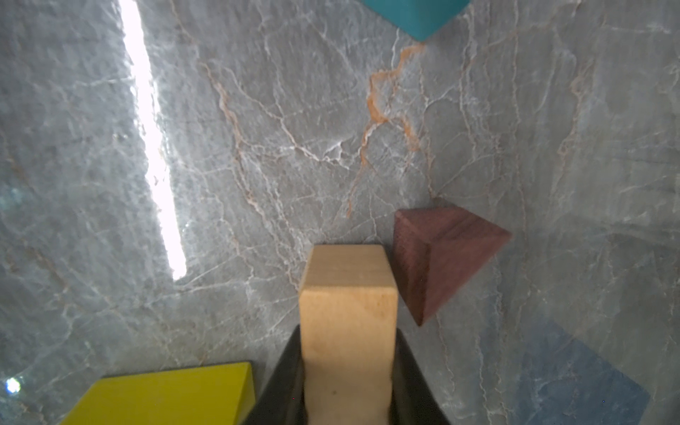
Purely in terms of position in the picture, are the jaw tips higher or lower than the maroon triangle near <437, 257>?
lower
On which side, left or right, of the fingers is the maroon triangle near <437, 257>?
right
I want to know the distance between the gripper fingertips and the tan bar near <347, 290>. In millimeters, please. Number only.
38
